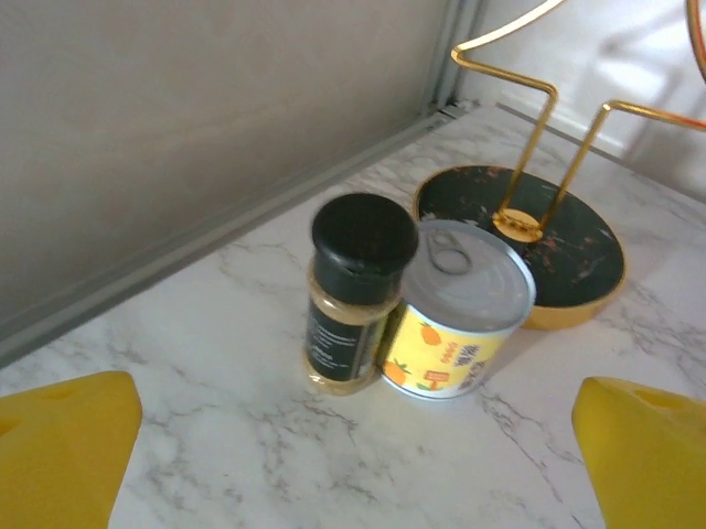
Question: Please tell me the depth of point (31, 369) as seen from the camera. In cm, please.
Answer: approx. 21.2 centimetres

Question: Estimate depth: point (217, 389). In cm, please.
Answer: approx. 21.8 centimetres

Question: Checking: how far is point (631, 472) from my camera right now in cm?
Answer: approx. 7.6 centimetres

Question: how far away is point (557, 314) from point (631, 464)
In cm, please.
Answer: approx. 20.1 centimetres

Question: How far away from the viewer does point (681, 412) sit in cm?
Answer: approx. 7.3 centimetres

